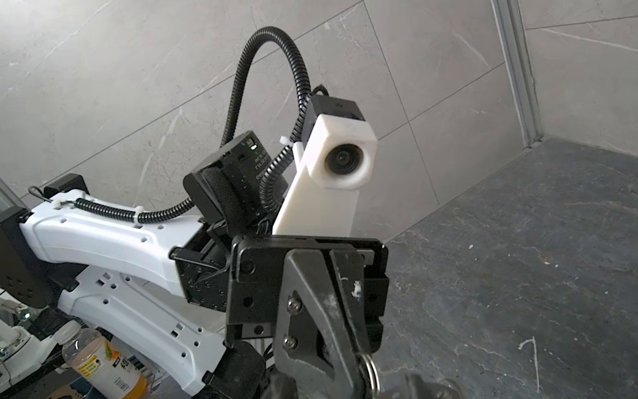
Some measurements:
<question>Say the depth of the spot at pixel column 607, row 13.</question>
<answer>53.1 cm</answer>
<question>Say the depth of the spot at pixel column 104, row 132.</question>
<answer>66.3 cm</answer>
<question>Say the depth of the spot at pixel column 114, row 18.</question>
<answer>61.1 cm</answer>
